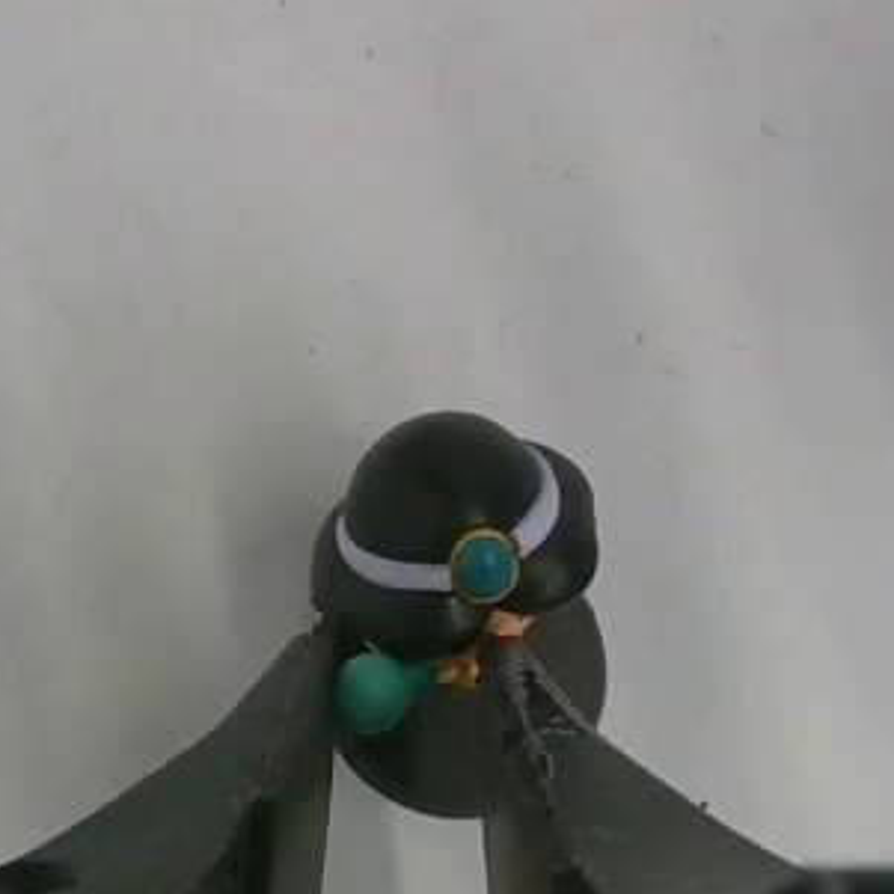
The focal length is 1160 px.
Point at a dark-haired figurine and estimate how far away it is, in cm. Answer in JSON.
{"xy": [458, 539], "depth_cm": 13.8}
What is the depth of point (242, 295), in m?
0.198
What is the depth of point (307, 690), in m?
0.123
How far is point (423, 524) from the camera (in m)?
0.139
